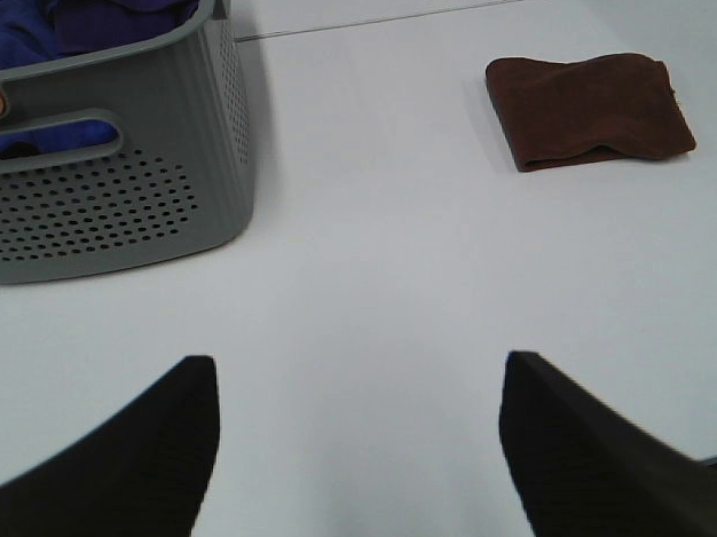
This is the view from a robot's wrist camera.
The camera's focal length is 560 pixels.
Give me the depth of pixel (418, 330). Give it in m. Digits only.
0.419
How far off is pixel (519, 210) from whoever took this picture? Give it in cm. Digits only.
48.8
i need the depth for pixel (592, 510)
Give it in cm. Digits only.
8.3
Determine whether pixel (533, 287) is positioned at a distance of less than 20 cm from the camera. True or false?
false
